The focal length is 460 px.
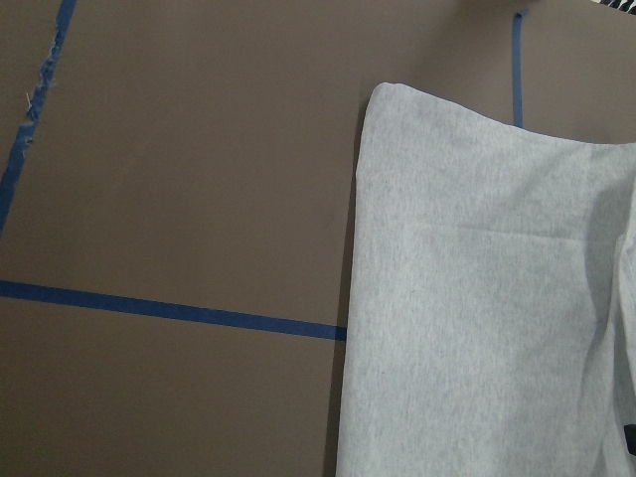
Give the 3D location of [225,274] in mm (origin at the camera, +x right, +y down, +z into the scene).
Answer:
(-66, 24, 328)

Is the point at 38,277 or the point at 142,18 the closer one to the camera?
the point at 38,277

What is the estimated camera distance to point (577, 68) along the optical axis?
47.6 cm

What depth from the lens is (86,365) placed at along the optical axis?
0.292 meters

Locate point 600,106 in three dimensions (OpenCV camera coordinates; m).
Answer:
(0.288, -0.137, 0.469)

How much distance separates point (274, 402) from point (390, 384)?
8.4 cm

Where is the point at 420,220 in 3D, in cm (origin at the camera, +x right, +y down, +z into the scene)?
(8.4, -1.7, 38.1)

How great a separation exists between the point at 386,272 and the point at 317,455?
14.0 centimetres

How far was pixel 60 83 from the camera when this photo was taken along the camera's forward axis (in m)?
0.335

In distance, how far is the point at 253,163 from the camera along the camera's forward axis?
0.357 meters

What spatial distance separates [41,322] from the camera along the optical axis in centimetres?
29.2

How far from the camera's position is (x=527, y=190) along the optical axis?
1.369 ft

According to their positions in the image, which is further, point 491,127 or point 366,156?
point 491,127

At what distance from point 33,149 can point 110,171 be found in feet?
0.172

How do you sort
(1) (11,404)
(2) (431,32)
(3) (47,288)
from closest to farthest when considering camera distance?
(1) (11,404), (3) (47,288), (2) (431,32)

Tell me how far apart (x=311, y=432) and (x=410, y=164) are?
8.93 inches

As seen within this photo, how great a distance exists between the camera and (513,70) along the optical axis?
453mm

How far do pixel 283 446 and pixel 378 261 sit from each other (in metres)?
0.149

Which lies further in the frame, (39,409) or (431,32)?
(431,32)

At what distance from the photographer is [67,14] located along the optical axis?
1.150 feet

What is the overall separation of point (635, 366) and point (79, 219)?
0.456 m

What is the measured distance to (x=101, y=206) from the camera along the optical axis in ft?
1.049

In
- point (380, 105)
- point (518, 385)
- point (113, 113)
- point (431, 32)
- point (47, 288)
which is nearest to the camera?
point (47, 288)
